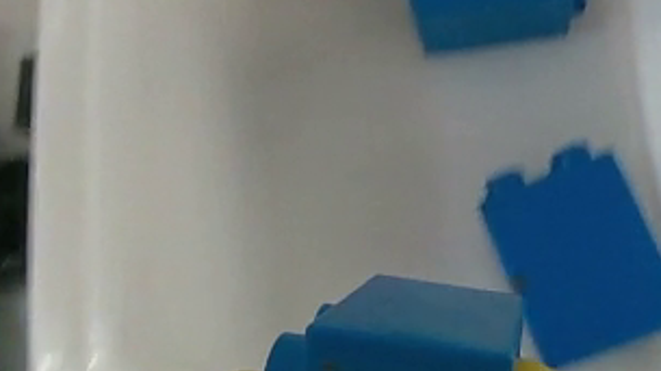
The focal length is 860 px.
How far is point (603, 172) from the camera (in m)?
0.183
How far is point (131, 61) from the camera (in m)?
0.163
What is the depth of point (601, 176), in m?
0.183
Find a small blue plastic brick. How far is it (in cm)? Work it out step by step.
Position in the image: (571, 235)
Endpoints: (548, 176), (619, 344)
Size in pixels = √((619 − 548)² + (344 − 176)²) = 182 px
Actual size ≈ 3.7 cm
Distance = focal length × actual size / size in pixels = 860 × 3.7 / 182 = 17.5 cm
